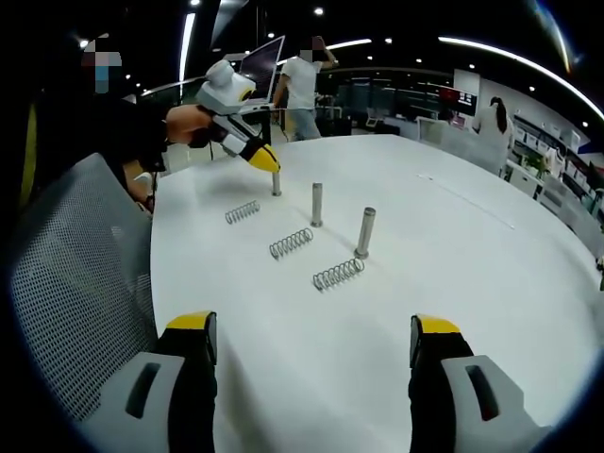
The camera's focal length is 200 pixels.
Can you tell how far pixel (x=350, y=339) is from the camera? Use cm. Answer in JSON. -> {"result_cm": 14.0}
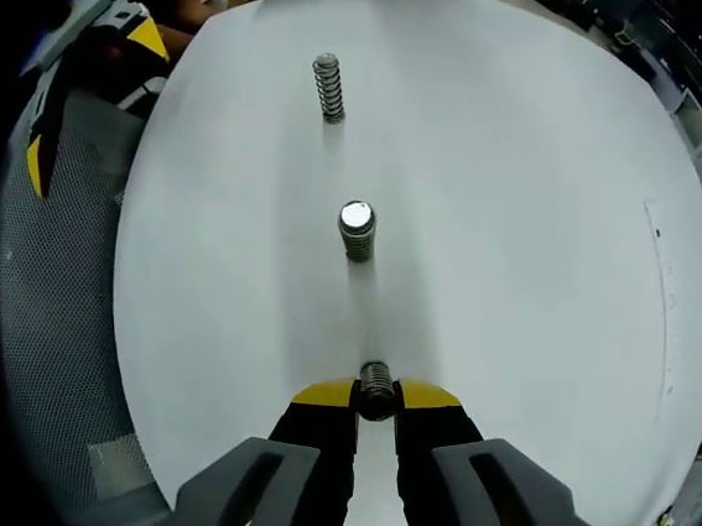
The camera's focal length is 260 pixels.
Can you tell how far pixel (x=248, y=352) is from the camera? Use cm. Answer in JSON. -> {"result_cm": 14.6}
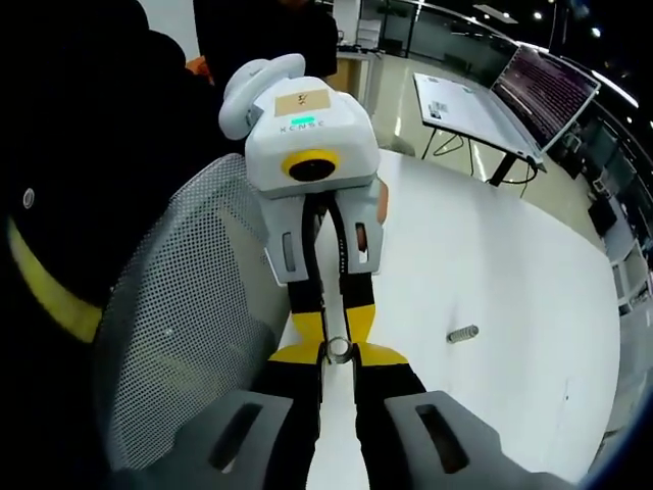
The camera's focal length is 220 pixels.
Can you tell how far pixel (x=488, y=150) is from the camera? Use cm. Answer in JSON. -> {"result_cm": 189.7}
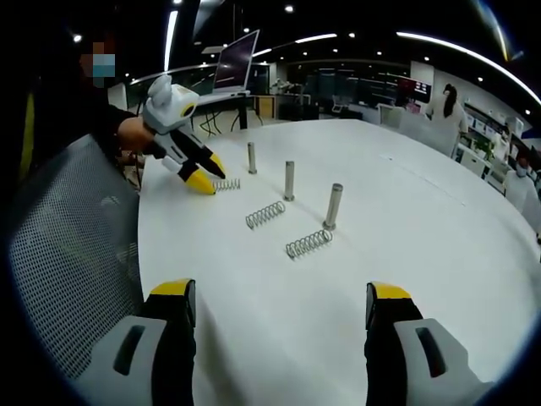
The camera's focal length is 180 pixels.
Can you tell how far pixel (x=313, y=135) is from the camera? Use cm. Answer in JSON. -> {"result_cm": 56.9}
